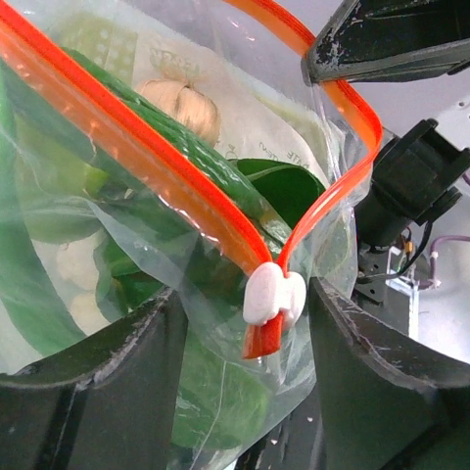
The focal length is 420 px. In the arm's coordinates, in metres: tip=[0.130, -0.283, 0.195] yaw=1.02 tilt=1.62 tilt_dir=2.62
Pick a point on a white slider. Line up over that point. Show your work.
White slider: pixel (275, 291)
Where the gripper would land: (247, 289)
Gap right in the picture ≈ -0.003 m
Gap up in the picture ≈ -0.022 m
Picture right, in the arm's axes = (cos(yaw), sin(yaw)) = (cos(1.02), sin(1.02)) = (0.523, 0.852)
Picture up, in the arm's axes = (-sin(yaw), cos(yaw)) = (-0.852, 0.523)
Move = gap right × picture right + gap up × picture up = -0.003 × (0.523, 0.852) + (-0.022) × (-0.852, 0.523) = (0.017, -0.014) m
Target = tip + move = (0.130, -0.283) + (0.017, -0.014) = (0.147, -0.297) m
Length of the move = √(0.017² + (-0.014)²) = 0.022 m
Lined up to begin with (within 0.02 m)? 0.022 ≥ 0.02, so no
